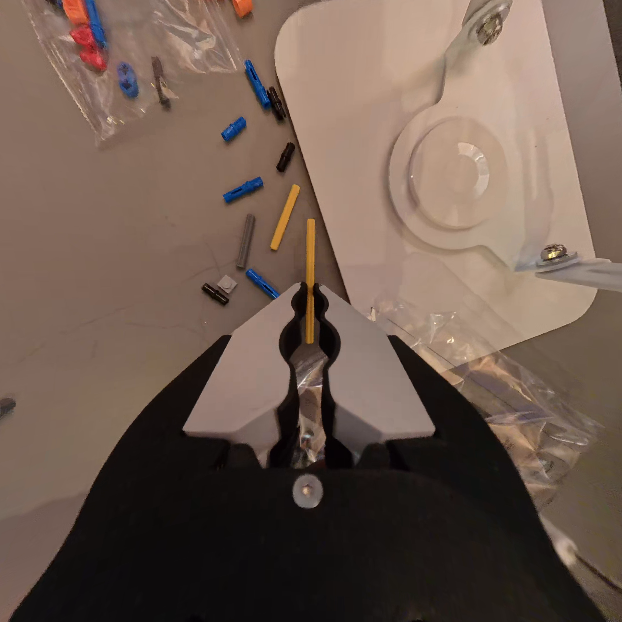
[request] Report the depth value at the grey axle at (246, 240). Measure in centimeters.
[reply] about 15 cm
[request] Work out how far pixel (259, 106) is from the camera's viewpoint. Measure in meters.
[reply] about 0.15 m
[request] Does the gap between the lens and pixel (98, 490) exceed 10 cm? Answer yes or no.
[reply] no
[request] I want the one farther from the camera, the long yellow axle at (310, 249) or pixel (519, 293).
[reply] pixel (519, 293)
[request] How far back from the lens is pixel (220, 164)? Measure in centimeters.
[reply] about 15 cm
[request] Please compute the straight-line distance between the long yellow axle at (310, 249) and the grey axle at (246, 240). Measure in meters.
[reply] about 0.04 m
